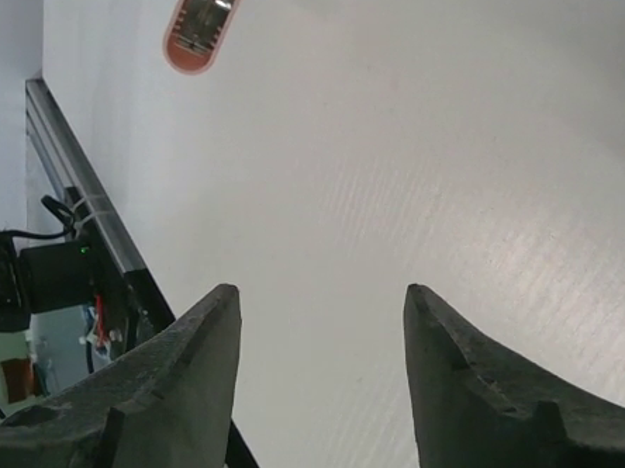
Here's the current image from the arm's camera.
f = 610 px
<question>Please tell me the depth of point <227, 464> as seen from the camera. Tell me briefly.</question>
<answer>From the viewpoint of this photo, point <227, 464> is 421 mm away.</answer>
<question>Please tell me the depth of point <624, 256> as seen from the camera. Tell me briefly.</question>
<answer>From the viewpoint of this photo, point <624, 256> is 166 mm away.</answer>
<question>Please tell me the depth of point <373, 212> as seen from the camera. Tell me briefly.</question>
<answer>From the viewpoint of this photo, point <373, 212> is 252 mm away.</answer>
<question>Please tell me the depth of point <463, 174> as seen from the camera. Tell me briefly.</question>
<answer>From the viewpoint of this photo, point <463, 174> is 210 mm away.</answer>
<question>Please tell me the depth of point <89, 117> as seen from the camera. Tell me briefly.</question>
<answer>From the viewpoint of this photo, point <89, 117> is 568 mm away.</answer>
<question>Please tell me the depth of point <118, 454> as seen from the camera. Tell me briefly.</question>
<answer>From the viewpoint of this photo, point <118, 454> is 62 mm away.</answer>
